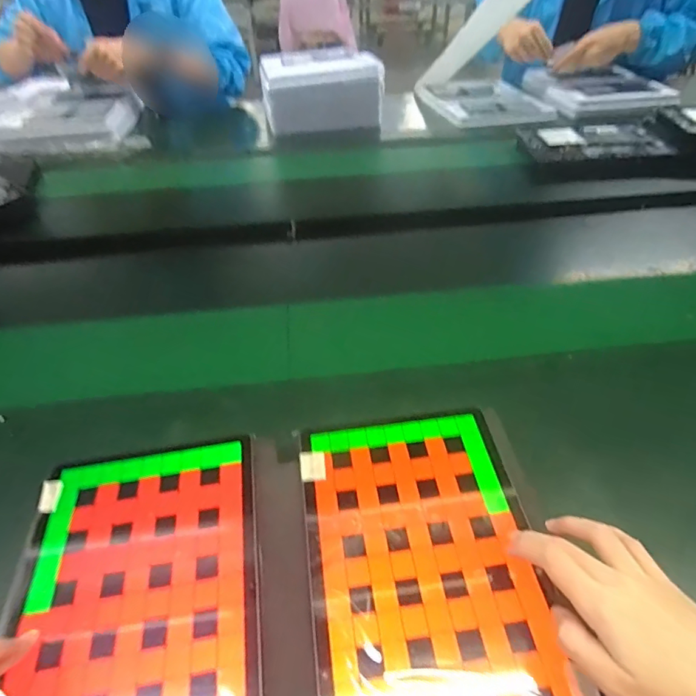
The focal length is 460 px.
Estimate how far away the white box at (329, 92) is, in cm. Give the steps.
Opposite edges: (261, 92), (384, 92)
Actual size ~ 28.8 cm
Apparent size = 384 - 261 = 123 px
Depth = focal length * actual size / apparent size = 460 * 28.8 / 123 = 107.7 cm
